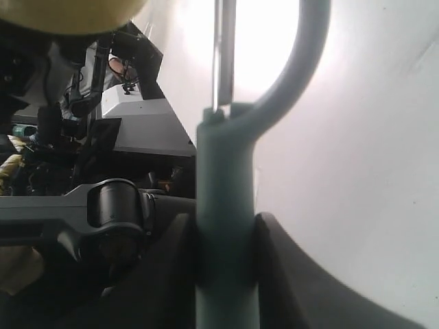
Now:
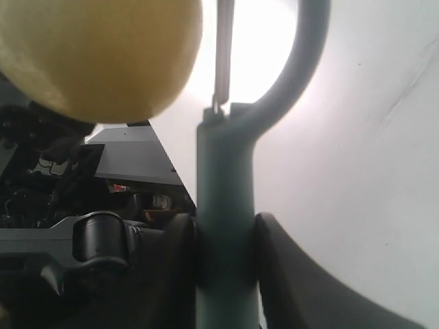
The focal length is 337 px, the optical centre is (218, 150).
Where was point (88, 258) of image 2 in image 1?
[102, 223]
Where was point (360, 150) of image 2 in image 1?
[384, 103]
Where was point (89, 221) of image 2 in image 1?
[103, 188]
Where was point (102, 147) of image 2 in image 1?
[119, 121]
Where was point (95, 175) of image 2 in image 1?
[114, 148]
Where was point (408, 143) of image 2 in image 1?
out of view
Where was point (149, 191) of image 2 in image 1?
[167, 164]
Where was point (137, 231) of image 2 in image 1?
[151, 197]
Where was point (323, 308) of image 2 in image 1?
on the gripper
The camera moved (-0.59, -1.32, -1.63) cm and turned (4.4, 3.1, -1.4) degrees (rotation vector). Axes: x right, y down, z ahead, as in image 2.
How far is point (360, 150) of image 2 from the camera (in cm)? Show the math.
Same point in image 1: (384, 103)
Lens distortion: small
With the camera's turn undone = (384, 103) rotated by (-4.4, -3.1, 1.4) degrees = (362, 134)
Disparity in y = 134 - 150 = -16 px
Pixels from centre = 134 - 150 = -16 px
Depth = (focal length * move down - pixels from centre * move ahead) / disparity = (337 * (-1.32) - (-16) * (-1.63)) / (-16) = (-444.84 - 26.08) / (-16) = -470.92 / (-16) = 29.4 cm
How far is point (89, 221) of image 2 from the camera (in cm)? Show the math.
Same point in image 1: (103, 188)
Lens distortion: small
With the camera's turn undone = (103, 188) rotated by (-4.4, -3.1, 1.4) degrees = (80, 212)
Disparity in x = 80 - 89 = -9 px, too small to triangulate
Depth ~ 44.4 cm
